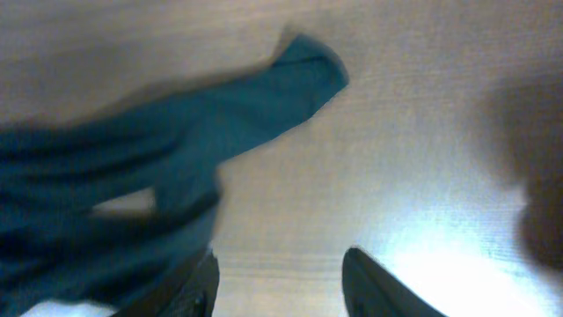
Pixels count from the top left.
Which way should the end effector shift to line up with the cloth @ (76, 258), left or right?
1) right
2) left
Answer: 2
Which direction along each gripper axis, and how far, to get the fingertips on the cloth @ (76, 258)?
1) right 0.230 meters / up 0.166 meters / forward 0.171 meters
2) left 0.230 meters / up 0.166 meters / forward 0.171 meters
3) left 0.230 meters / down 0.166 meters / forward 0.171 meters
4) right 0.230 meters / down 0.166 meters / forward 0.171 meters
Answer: 3
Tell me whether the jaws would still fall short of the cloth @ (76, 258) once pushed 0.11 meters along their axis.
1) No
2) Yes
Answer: 2
